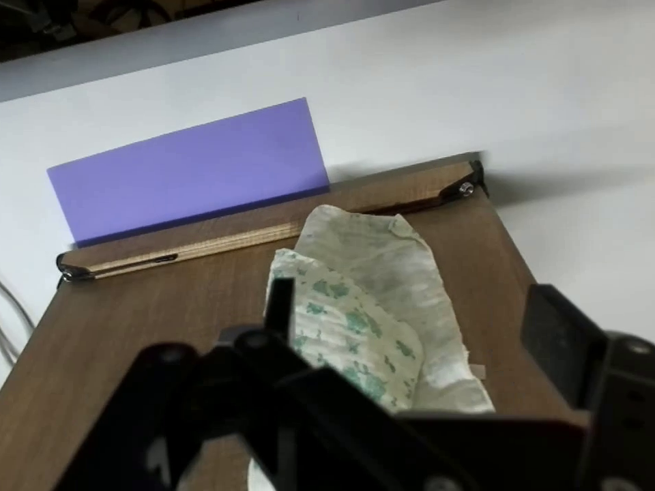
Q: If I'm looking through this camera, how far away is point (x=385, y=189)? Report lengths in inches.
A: 17.6 in
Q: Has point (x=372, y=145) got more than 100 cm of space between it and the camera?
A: no
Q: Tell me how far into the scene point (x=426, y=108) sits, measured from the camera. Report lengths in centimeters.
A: 45.5 cm
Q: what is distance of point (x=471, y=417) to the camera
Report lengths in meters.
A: 0.097 m
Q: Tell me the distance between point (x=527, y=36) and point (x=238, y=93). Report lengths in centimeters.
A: 25.8 cm
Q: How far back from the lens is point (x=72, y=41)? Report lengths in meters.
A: 0.486 m
